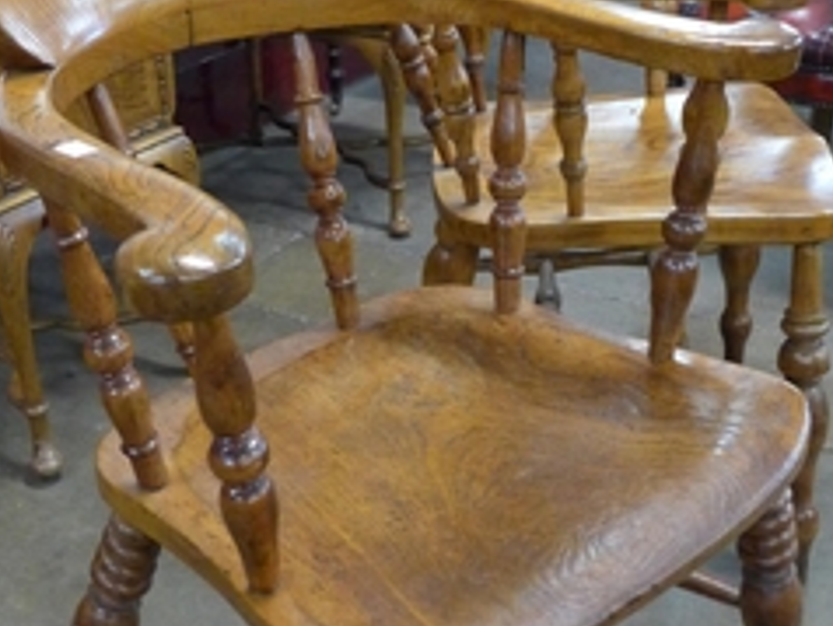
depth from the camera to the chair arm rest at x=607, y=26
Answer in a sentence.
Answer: Seen from the camera, the chair arm rest at x=607, y=26 lies at a depth of 119.1 centimeters.
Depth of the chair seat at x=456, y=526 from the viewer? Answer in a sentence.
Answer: In camera coordinates, the chair seat at x=456, y=526 has a depth of 114.6 centimeters.
